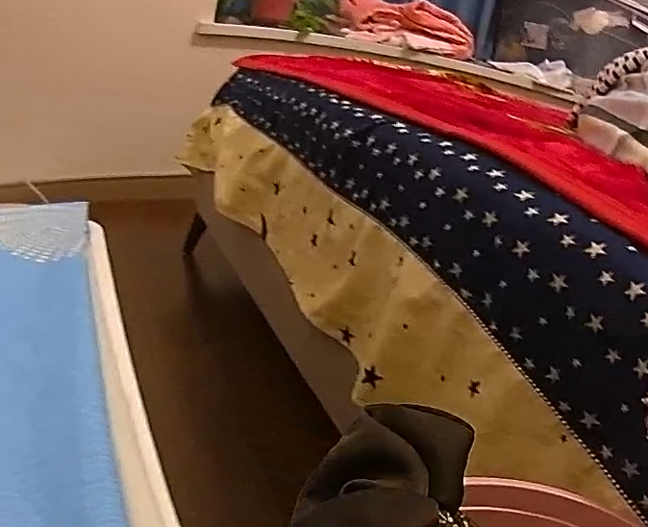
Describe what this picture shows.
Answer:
A bedroom with a bed covered in star-patterned and red bedding, a cluttered windowsill behind it, a blue surface with a pale edge on the left, and a dark piece of fabric at the bottom.
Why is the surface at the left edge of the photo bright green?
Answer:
It's blue, not green.
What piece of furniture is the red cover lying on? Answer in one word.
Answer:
Bed
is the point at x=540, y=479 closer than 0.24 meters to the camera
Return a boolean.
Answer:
False
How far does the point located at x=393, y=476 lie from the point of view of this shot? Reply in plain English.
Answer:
The z-distance from the camera to the point located at x=393, y=476 is 0.124 meters.
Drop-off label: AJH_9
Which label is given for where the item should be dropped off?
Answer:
The drop-off label is AJH_9.
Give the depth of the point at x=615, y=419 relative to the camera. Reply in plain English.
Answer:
The point at x=615, y=419 is at a depth of 0.297 meters.
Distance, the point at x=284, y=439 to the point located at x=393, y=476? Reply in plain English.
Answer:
The direct distance between the point at x=284, y=439 and the point located at x=393, y=476 works out to 0.743 meters.
